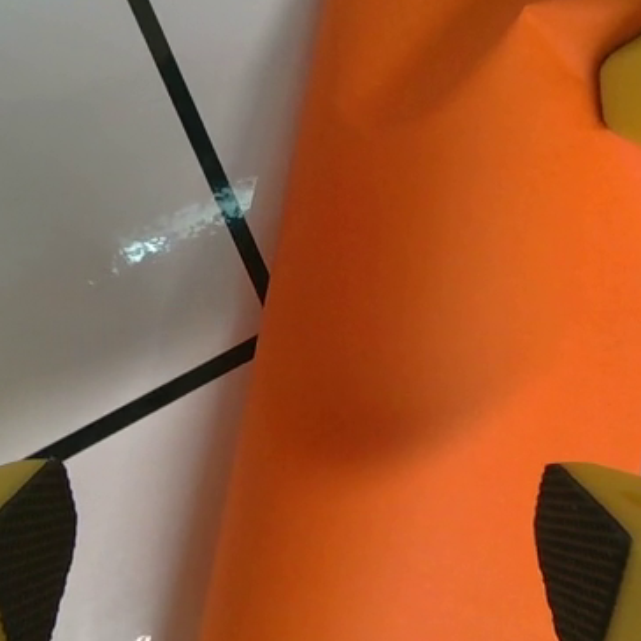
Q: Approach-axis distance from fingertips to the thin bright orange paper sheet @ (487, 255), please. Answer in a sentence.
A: The approach-axis offset between the TCP and the thin bright orange paper sheet @ (487, 255) is 5.0 cm.
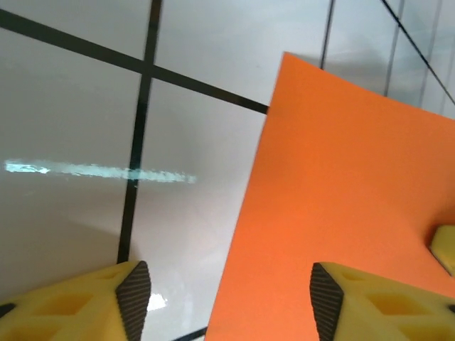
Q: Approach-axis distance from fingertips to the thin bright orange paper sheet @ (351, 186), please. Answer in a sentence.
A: The approach-axis offset between the TCP and the thin bright orange paper sheet @ (351, 186) is 6.7 cm.
